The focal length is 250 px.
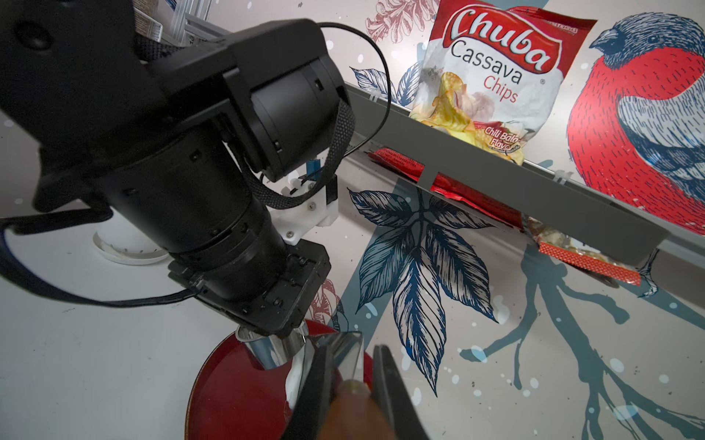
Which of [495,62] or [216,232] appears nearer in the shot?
[216,232]

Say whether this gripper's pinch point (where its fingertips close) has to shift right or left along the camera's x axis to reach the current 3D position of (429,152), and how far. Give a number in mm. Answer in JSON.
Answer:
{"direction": "right", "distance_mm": 79}

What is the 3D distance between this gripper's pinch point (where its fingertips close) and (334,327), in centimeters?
42.9

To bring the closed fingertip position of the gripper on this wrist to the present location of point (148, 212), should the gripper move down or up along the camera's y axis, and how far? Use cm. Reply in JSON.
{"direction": "up", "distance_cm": 5.3}

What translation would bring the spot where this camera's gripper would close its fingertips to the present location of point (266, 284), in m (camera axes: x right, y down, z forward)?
(-0.060, -0.008, 0.072)

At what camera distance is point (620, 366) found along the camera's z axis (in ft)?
1.195

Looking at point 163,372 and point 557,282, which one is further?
point 557,282

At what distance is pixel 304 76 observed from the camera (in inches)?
5.10

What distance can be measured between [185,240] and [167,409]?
0.899 feet

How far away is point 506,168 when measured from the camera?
0.765ft

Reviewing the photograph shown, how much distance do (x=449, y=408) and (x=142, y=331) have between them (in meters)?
0.493

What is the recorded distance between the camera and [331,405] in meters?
0.066

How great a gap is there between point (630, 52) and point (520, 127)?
0.232 meters

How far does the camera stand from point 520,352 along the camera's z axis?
40.4 centimetres

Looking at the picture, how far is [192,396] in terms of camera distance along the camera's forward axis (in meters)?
0.274

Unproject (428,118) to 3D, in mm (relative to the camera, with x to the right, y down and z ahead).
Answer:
(93, -115, 309)

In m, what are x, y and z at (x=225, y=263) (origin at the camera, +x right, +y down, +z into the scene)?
(-0.072, 0.024, 0.139)

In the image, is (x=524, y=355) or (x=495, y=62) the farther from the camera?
(x=524, y=355)

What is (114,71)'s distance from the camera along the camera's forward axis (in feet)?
0.247

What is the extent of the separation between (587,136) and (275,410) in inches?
22.18

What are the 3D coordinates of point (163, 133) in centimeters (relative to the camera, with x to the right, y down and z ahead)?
(-7.8, -3.2, 10.1)

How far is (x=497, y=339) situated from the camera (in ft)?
1.358

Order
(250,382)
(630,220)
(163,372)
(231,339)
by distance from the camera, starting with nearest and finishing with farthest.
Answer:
1. (630,220)
2. (163,372)
3. (250,382)
4. (231,339)

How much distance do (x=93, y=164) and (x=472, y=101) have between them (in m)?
0.321

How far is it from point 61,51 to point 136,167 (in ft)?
0.122

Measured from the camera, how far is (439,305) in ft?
1.444

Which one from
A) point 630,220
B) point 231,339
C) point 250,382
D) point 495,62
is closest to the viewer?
point 630,220
